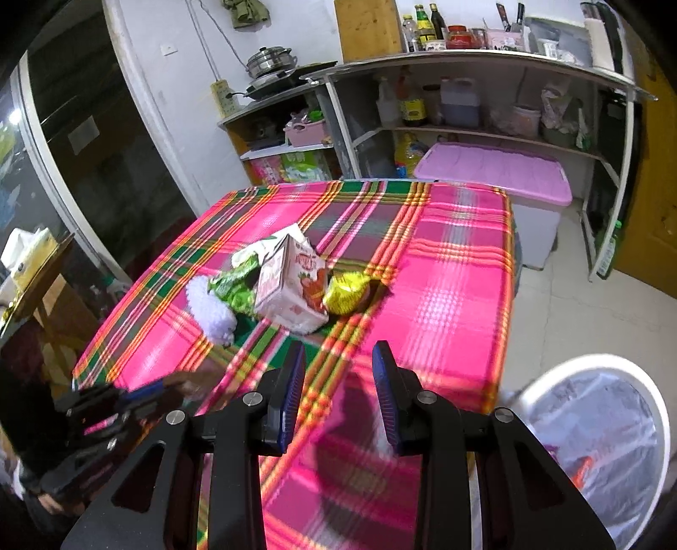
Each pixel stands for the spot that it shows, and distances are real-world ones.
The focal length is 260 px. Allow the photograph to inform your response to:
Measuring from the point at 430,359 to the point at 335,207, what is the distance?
0.854 feet

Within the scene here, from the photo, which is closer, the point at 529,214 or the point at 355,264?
the point at 355,264

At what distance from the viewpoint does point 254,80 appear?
1.12m

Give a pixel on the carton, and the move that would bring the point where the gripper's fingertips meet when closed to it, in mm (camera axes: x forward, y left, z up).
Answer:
[292,288], offset (61, 34, 34)

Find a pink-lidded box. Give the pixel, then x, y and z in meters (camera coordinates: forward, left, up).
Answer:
(495, 178), at (0.643, -0.485, 0.326)

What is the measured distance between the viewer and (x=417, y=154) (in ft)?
3.45

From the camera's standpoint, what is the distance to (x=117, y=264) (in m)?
0.99

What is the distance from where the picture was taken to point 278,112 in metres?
1.08

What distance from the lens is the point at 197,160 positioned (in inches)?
44.55

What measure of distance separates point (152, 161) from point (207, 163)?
1.87 m

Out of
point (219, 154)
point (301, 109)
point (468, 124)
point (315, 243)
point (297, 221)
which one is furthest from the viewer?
point (219, 154)

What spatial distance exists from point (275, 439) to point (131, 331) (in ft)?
1.28

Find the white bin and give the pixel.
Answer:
(600, 440)

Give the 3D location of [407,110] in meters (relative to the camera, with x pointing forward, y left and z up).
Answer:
(0.903, -0.302, 0.744)

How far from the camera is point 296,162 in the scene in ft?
3.87

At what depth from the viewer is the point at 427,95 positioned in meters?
0.83

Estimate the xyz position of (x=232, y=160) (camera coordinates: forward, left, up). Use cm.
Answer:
(127.1, 59.2, 70.3)

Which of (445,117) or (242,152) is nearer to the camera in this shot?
(445,117)

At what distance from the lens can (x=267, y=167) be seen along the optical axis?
4.286ft

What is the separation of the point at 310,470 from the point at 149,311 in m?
0.34
